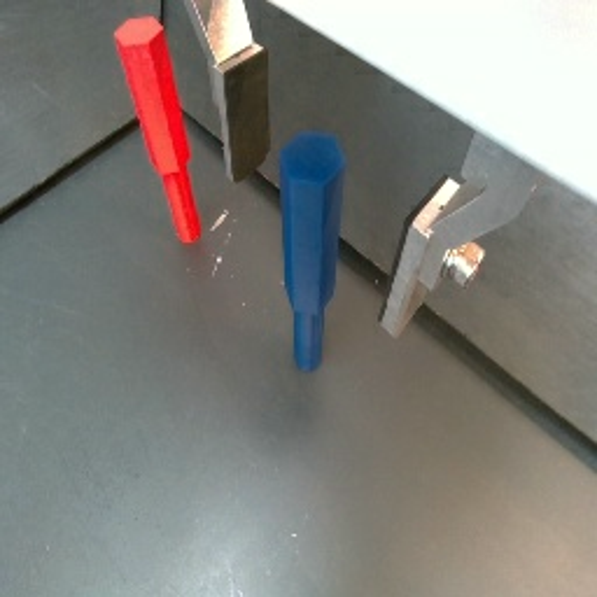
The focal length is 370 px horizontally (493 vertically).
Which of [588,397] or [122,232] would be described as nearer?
[588,397]

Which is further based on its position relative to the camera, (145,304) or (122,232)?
(122,232)

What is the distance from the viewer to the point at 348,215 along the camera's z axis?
229mm

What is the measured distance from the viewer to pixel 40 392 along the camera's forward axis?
19.6cm

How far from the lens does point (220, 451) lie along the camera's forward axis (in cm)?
17.9

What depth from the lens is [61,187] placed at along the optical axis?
274mm

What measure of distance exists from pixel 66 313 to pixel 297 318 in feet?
0.486

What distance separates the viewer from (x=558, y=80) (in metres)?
0.060

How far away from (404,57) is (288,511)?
0.475ft

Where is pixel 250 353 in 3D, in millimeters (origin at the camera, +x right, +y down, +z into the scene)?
(-23, 22, 204)

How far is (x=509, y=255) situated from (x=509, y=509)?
92 millimetres

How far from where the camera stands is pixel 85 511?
0.167 meters

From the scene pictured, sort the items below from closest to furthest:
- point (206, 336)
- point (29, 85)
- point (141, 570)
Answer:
point (141, 570)
point (206, 336)
point (29, 85)

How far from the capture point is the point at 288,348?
205 mm

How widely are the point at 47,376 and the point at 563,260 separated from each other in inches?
10.65

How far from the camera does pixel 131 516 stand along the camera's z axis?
0.166 metres

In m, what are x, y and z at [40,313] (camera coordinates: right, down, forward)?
(-0.153, 0.006, 0.220)

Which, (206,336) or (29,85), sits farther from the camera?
(29,85)

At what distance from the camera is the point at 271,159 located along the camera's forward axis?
259 millimetres

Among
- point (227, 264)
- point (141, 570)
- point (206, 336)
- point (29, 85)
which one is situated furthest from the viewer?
point (29, 85)

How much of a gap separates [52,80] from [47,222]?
3.24 inches

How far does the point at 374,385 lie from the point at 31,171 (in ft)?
0.866

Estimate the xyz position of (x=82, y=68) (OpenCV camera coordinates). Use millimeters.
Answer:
(-161, -135, 279)
